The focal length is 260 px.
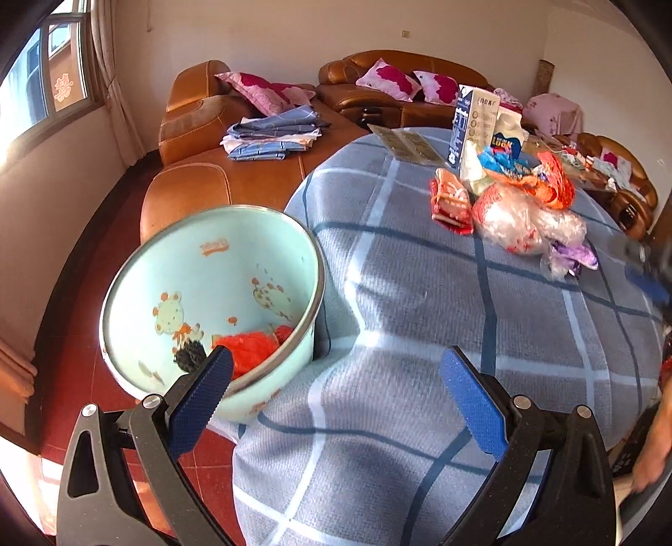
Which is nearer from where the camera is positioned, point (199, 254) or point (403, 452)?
point (403, 452)

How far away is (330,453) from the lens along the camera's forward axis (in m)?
0.177

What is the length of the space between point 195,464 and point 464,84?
3.351 metres

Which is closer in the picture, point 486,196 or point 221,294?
point 486,196

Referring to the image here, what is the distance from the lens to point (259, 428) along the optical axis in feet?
0.641

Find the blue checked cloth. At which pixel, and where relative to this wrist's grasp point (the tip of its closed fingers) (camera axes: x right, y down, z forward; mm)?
(420,303), offset (54, -18, 29)

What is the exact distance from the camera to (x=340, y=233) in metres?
0.214

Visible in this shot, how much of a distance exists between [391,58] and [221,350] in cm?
271.4

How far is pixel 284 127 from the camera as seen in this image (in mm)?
878

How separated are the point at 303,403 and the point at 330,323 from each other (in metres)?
0.065

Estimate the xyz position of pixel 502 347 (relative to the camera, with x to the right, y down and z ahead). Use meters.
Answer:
(0.109, 0.047, 0.140)

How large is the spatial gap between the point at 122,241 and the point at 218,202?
103.9cm

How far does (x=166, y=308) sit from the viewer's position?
0.893 ft

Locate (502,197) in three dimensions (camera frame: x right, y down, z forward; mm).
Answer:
(148, -71, 190)

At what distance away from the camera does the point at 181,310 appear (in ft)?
0.980

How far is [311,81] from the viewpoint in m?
2.000

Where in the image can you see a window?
[41, 84]

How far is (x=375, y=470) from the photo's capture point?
16.0cm

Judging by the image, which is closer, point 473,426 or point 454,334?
point 473,426
